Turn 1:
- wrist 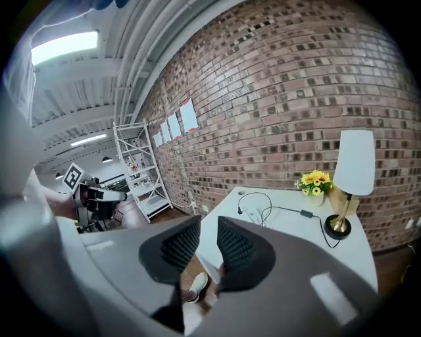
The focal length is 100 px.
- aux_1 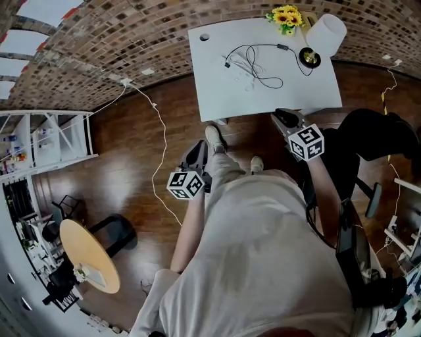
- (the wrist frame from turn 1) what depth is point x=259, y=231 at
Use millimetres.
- 70 mm
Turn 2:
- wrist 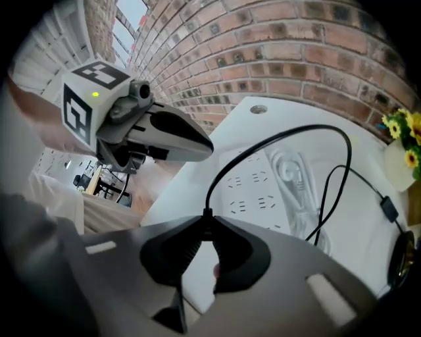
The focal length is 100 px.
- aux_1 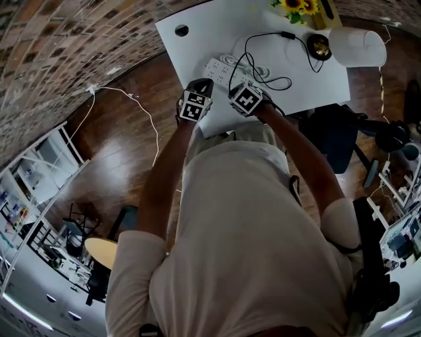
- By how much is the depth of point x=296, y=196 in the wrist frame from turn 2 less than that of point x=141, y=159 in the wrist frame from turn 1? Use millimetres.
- 1916 mm
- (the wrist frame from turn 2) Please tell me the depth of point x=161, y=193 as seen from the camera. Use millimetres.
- 1320 mm
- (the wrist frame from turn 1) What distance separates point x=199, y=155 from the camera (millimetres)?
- 1016 mm
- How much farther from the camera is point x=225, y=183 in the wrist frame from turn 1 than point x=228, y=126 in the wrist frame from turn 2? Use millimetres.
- 624 mm
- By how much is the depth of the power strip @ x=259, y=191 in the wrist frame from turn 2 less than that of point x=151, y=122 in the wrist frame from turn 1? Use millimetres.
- 1393 mm
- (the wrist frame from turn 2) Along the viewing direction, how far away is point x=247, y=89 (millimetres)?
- 324 mm
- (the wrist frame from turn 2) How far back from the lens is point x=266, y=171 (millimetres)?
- 153 mm
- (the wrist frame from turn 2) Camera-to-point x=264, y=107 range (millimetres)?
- 279 mm
